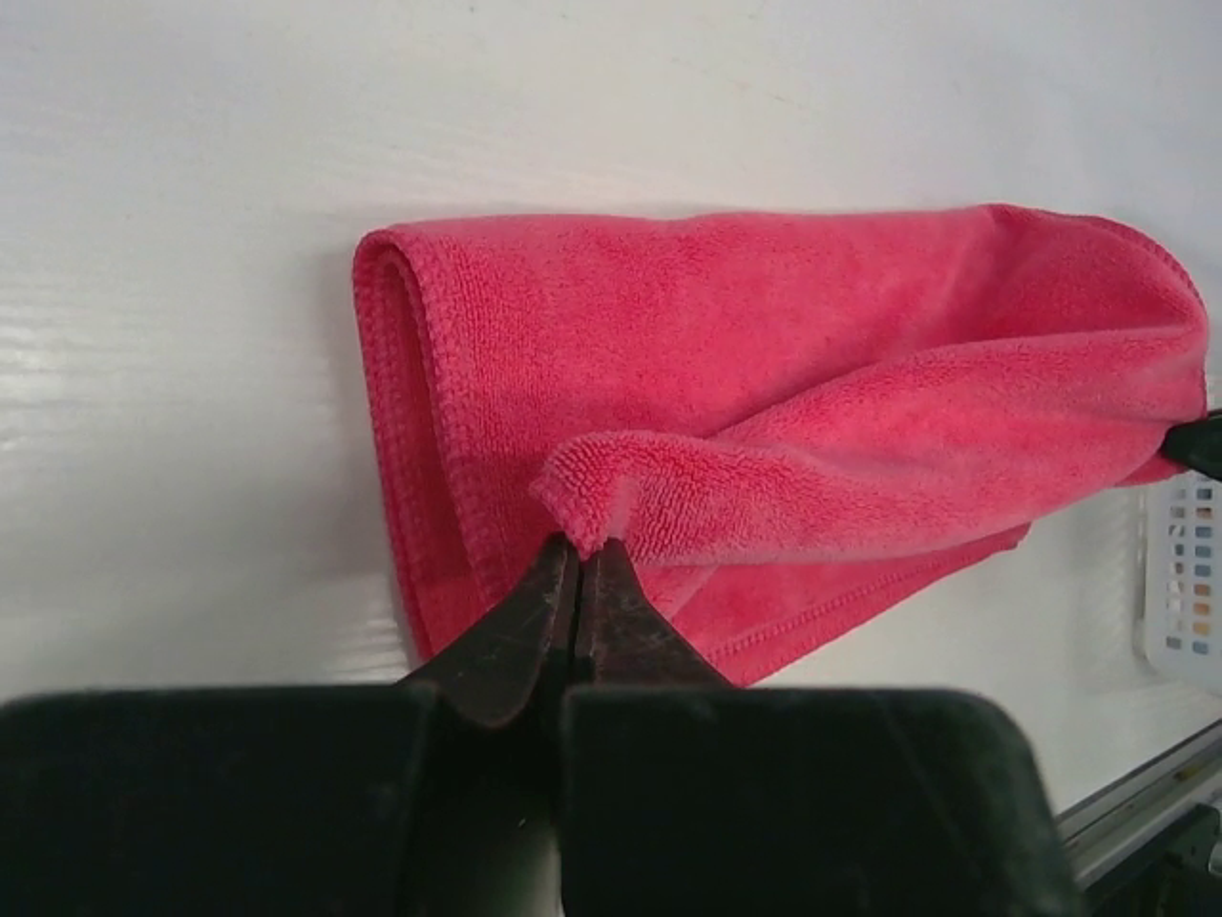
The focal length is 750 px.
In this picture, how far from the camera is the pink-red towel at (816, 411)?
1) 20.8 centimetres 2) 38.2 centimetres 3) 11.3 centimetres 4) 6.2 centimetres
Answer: 1
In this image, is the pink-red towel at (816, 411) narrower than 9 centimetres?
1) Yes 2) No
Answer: 2
